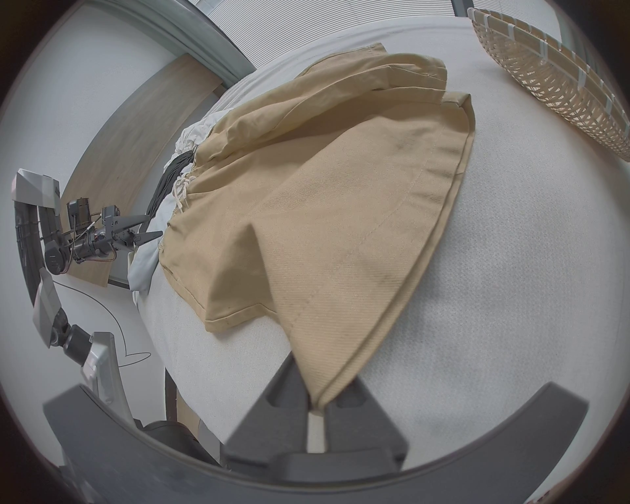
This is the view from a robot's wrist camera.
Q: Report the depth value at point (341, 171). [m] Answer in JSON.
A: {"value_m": 0.100}
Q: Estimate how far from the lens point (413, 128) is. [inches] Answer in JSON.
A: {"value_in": 3.8}
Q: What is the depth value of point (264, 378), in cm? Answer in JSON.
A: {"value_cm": 10.3}
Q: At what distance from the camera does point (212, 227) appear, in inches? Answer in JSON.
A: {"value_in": 7.7}
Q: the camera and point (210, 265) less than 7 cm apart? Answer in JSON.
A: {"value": false}
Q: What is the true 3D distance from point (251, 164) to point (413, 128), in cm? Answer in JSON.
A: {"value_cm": 17.6}
